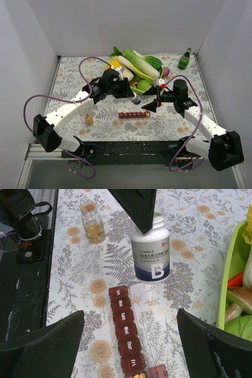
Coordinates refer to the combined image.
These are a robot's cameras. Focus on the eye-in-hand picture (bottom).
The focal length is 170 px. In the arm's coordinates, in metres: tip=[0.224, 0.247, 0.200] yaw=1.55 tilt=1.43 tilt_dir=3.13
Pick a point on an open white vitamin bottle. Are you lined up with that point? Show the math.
Open white vitamin bottle: at (151, 259)
Where the gripper would land if it went straight down: (134, 354)
Offset right in the image ≈ 0.023 m
Offset up in the image ≈ 0.084 m
Image right, in the arm's axes = (cos(yaw), sin(yaw)) = (cos(1.55), sin(1.55)) = (0.021, 1.000)
Image up, in the arm's axes = (-sin(yaw), cos(yaw)) = (-1.000, 0.021)
Move = offset right · image right + offset up · image up = 0.023 · (0.021, 1.000) + 0.084 · (-1.000, 0.021) = (-0.084, 0.025) m
New position = tip + move = (0.224, 0.247) + (-0.084, 0.025) = (0.140, 0.272) m
Distance to move = √((-0.084)² + 0.025²) = 0.088 m
Lined up (within 0.02 m)? 0.088 ≥ 0.02, so no
